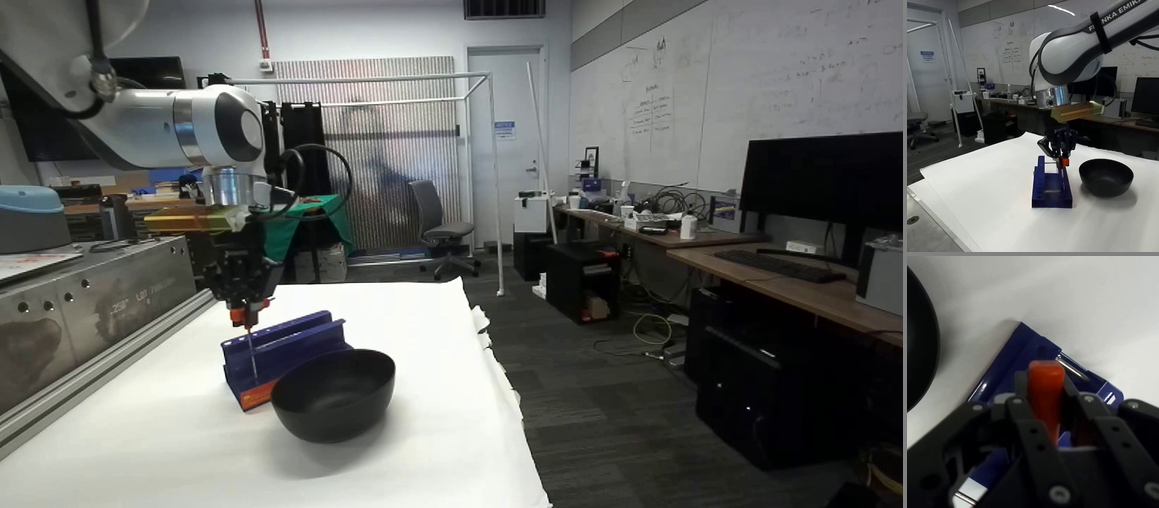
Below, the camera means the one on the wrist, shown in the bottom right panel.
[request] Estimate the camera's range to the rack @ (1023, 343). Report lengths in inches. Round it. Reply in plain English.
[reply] The rack @ (1023, 343) sits about 11 inches away.
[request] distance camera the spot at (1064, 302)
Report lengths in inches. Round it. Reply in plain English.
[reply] Looks like 11 inches.
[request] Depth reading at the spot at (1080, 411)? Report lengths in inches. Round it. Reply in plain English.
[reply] That's 5 inches.
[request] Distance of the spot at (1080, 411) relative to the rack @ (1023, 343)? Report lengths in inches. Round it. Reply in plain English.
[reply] I'd say 7 inches.
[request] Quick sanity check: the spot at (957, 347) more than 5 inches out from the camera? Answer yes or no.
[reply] Yes
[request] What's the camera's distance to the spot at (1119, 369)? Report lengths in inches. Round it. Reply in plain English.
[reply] Roughly 12 inches from the viewpoint.
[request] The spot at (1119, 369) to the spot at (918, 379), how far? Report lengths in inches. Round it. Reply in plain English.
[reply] Approximately 9 inches.
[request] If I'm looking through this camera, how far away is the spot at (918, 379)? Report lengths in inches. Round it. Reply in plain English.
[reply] Somewhere near 10 inches.
